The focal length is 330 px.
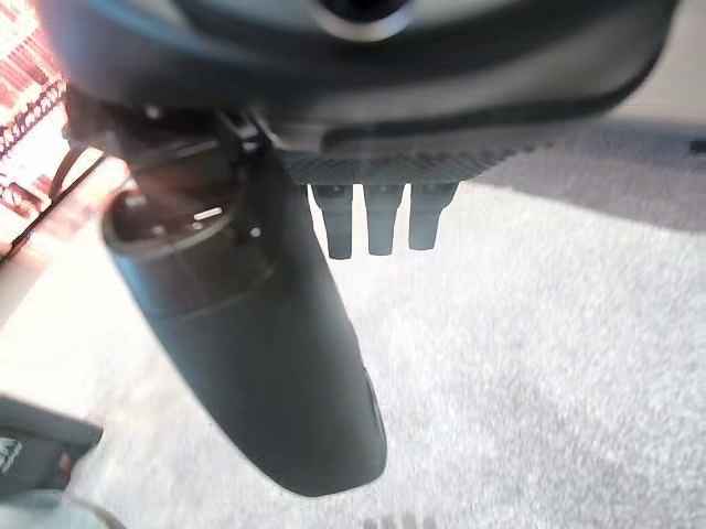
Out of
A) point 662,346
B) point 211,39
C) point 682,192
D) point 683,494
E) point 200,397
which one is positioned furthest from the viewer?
point 682,192

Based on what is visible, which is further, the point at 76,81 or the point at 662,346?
the point at 662,346

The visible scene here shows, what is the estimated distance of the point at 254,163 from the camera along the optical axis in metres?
0.058

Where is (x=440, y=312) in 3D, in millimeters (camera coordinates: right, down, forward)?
(143, 61, 539)

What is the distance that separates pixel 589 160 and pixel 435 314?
376mm

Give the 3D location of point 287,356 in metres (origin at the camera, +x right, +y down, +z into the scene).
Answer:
(-0.013, 0.016, 0.066)

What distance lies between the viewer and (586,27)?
48 millimetres

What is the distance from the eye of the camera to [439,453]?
1.379 feet

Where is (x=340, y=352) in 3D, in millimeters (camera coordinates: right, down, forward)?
(-3, 18, 76)

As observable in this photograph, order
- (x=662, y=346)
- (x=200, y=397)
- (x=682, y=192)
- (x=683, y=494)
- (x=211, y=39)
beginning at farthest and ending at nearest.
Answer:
1. (x=682, y=192)
2. (x=662, y=346)
3. (x=683, y=494)
4. (x=200, y=397)
5. (x=211, y=39)

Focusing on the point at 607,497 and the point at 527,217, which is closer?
the point at 607,497

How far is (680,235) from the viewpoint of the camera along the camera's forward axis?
42.4 centimetres

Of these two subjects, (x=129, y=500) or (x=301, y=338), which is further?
(x=129, y=500)

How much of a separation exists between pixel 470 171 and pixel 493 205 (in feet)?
1.974

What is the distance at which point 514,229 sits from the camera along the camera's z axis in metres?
0.563

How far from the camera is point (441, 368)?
484mm

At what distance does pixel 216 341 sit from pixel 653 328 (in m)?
0.494

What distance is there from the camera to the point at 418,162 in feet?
0.235

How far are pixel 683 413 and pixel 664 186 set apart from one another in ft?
1.060

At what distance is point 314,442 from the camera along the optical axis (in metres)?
0.077

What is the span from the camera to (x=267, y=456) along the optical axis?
0.076 m

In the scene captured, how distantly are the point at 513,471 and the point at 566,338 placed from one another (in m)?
0.173

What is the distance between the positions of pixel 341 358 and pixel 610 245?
1.753 ft
